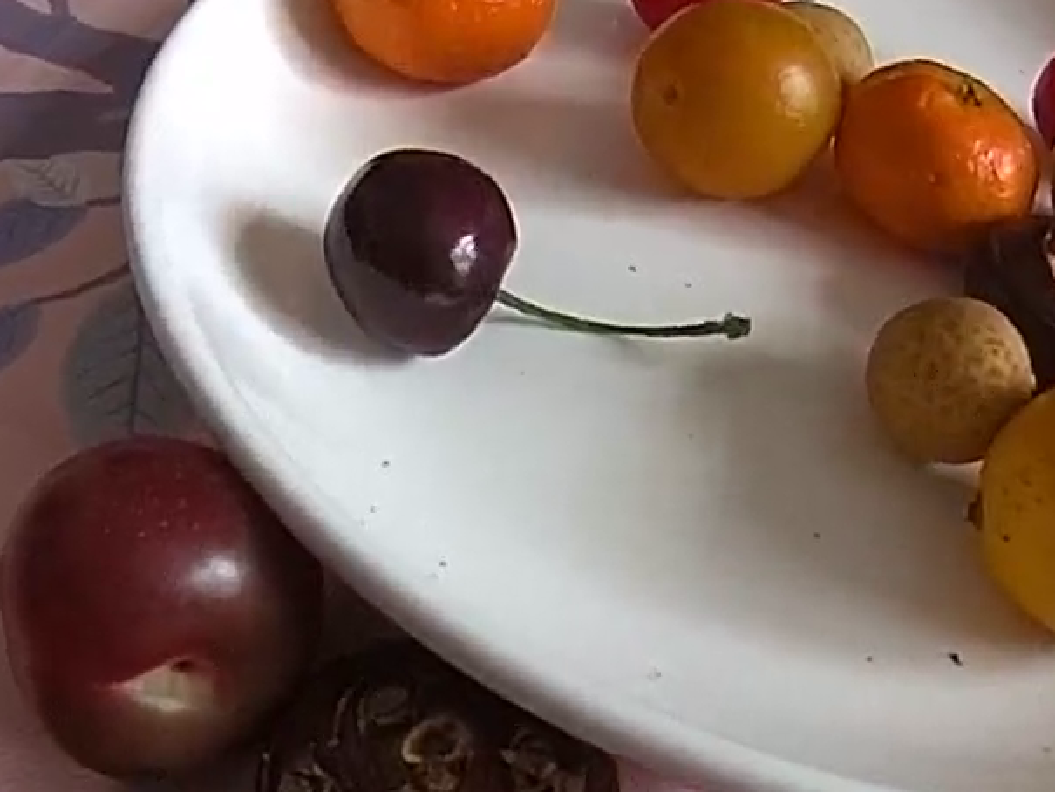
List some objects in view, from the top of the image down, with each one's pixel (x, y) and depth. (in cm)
1. small orange mandarin: [926, 152], 15.5 cm
2. dark red cherry: [421, 245], 14.3 cm
3. yellow round fruit: [944, 375], 13.2 cm

